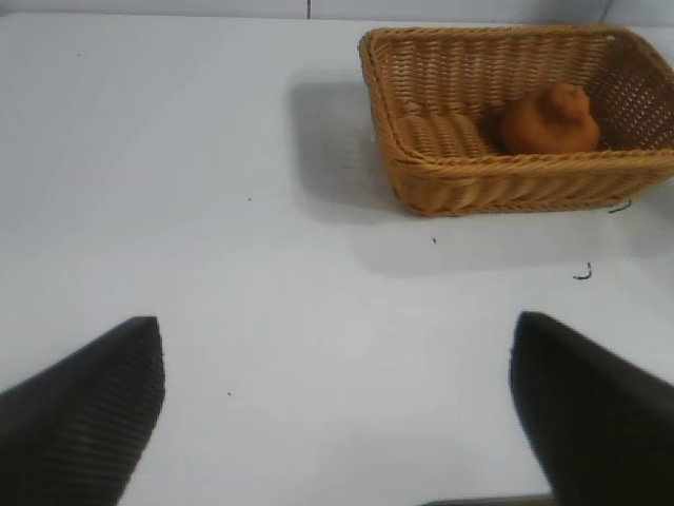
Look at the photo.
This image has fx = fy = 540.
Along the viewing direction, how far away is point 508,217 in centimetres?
48.2 cm.
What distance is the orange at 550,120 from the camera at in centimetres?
47.5 cm.
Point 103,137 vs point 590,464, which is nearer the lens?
Point 590,464.
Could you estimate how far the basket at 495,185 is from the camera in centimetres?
42.5 cm.
